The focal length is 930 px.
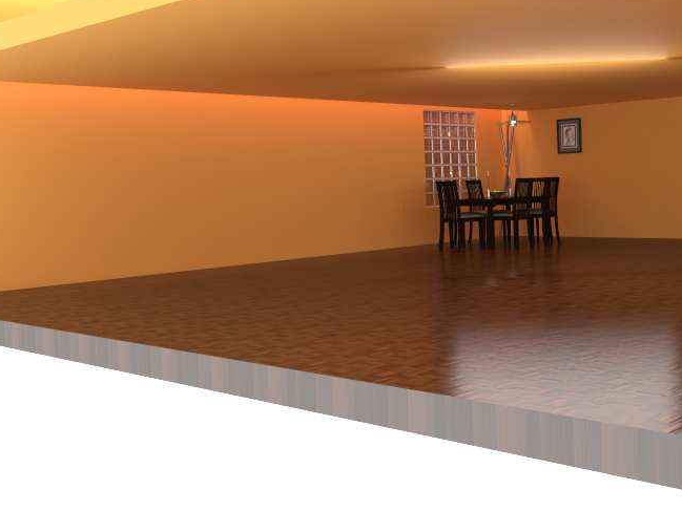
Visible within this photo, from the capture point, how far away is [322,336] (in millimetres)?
4950

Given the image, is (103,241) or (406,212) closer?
(103,241)

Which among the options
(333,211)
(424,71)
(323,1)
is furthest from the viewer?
(333,211)

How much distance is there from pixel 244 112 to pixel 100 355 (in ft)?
16.1

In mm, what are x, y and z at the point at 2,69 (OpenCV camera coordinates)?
(-2446, -1349, 6817)

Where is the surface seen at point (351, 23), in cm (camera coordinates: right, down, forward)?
(6, -133, 526)

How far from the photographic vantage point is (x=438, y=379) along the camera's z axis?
3758mm

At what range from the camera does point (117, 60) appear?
649 cm

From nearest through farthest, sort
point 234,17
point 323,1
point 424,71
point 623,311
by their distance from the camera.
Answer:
point 323,1, point 234,17, point 623,311, point 424,71

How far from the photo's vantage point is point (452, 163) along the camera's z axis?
12.1 meters

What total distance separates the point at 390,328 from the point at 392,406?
1438mm

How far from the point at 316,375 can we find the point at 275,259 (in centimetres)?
615

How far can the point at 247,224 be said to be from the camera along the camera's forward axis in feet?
32.1

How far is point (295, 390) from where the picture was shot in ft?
13.4

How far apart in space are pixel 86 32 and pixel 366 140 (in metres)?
5.94

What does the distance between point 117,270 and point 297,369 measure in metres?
5.06

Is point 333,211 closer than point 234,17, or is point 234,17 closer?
point 234,17

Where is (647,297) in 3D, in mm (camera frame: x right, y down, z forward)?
(1974, 272, 5928)

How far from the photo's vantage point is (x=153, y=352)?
4871mm

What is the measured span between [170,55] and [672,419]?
14.5ft

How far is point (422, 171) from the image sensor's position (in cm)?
1171

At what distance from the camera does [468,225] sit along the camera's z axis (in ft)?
40.6

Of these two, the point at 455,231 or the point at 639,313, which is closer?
the point at 639,313
